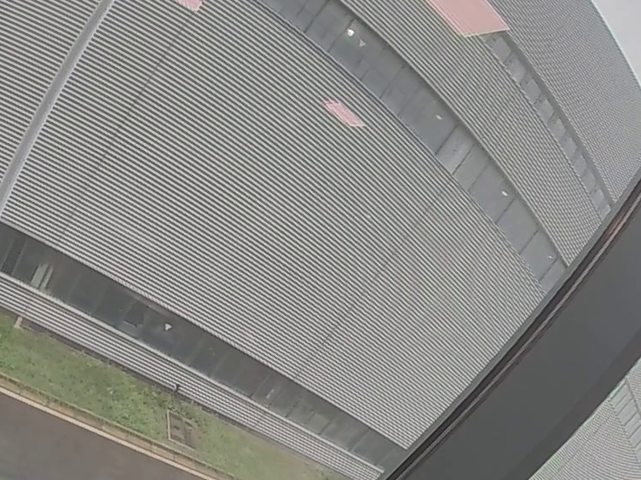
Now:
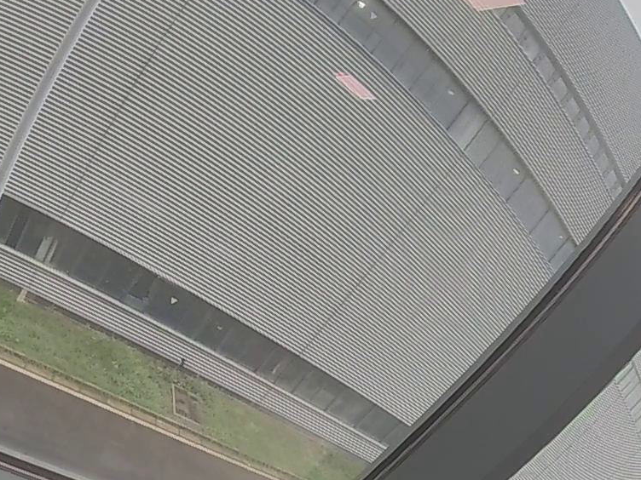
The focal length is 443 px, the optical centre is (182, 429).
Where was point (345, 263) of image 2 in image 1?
[337, 289]
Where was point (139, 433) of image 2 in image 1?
[133, 460]
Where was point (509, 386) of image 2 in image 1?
[503, 408]
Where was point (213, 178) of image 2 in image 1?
[206, 206]
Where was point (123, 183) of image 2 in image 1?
[116, 211]
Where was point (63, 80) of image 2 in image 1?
[57, 109]
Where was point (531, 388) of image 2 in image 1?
[525, 409]
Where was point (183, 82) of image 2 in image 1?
[176, 112]
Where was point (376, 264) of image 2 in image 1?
[368, 289]
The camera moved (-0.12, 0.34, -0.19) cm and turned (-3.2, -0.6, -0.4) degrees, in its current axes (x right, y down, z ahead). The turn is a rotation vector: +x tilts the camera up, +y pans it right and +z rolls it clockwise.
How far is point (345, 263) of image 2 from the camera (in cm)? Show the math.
Same point in image 1: (337, 289)
Lens distortion: too large to triangulate
Depth ≈ 56.0 cm
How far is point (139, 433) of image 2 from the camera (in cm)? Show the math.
Same point in image 1: (133, 460)
Lens distortion: small
Corrected for the turn = (133, 460) rotated by (3.2, 0.6, 0.4) degrees = (138, 435)
Disparity in y = 435 − 433 = 2 px, too small to triangulate
Depth ≈ 72.5 cm
